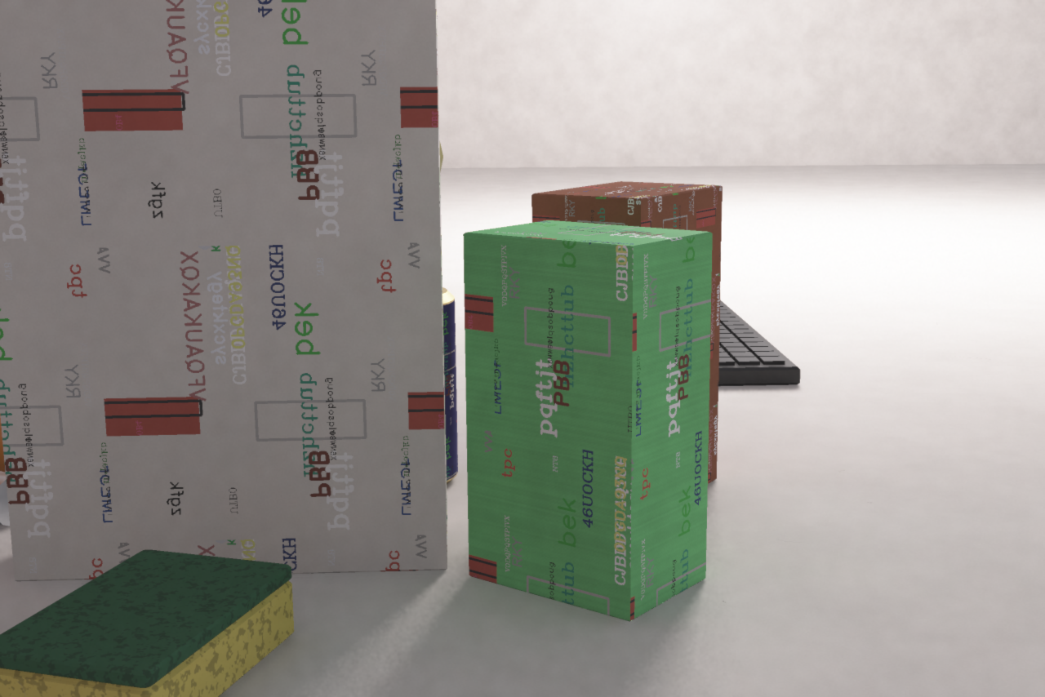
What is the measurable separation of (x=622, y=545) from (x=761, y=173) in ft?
8.849

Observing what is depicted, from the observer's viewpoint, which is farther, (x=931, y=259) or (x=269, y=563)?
(x=931, y=259)

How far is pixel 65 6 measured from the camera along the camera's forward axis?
0.579 meters

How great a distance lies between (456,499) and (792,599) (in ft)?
0.704

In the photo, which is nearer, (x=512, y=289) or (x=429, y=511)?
(x=512, y=289)

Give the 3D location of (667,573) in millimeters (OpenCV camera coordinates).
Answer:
(64, 99, 595)

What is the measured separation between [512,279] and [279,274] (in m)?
0.107

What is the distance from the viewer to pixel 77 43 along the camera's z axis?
0.583m

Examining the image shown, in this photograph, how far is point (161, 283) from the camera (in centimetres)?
60.5

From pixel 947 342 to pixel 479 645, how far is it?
2.409 ft

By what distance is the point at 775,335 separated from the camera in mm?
1203

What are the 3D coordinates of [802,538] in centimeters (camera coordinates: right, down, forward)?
(14.0, 9.5, 67.8)

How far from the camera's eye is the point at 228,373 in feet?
2.016

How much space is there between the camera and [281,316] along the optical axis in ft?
2.003

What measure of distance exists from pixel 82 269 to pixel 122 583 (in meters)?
0.146

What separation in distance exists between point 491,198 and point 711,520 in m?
1.914

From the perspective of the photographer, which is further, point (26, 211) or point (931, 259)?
point (931, 259)

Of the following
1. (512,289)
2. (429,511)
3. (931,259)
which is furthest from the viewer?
(931,259)

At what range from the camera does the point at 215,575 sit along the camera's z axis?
549 millimetres

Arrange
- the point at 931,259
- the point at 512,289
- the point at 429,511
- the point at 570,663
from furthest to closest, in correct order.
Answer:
the point at 931,259
the point at 429,511
the point at 512,289
the point at 570,663

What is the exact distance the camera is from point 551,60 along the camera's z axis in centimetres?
339.8

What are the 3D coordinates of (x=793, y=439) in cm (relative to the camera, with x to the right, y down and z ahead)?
(17.3, 5.8, 86.2)

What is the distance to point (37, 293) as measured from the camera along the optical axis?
1.978 ft
